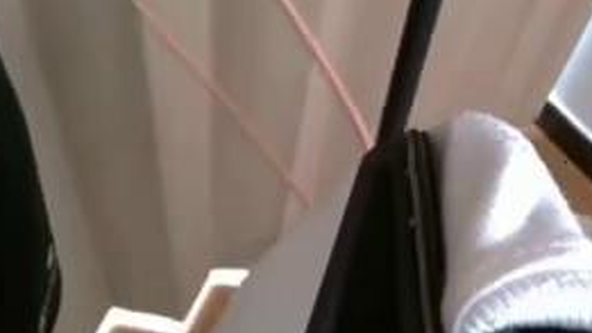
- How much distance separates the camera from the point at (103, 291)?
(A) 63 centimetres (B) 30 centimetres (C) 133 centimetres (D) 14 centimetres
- C
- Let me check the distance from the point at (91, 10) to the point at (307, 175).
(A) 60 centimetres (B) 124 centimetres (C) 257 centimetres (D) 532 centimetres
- A
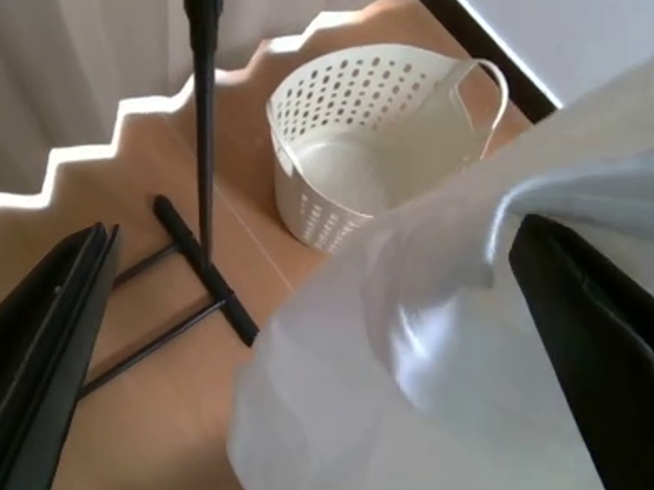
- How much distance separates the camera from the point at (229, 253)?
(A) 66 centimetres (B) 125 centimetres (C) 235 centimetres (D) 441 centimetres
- B
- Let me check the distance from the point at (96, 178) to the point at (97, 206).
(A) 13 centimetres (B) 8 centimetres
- B
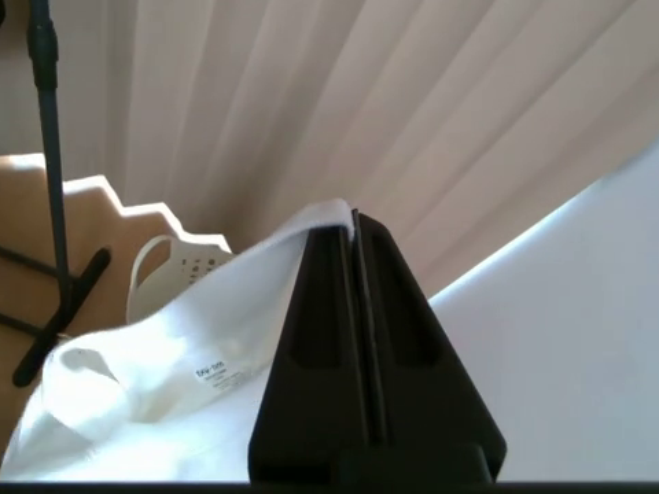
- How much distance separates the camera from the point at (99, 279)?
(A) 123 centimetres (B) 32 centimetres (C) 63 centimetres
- A
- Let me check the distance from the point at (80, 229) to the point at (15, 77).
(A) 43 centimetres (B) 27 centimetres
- A
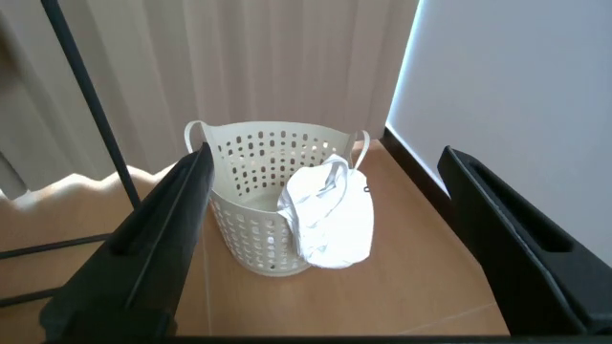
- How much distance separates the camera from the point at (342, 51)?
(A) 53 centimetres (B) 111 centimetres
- B
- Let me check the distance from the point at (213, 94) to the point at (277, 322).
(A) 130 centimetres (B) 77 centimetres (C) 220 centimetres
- B
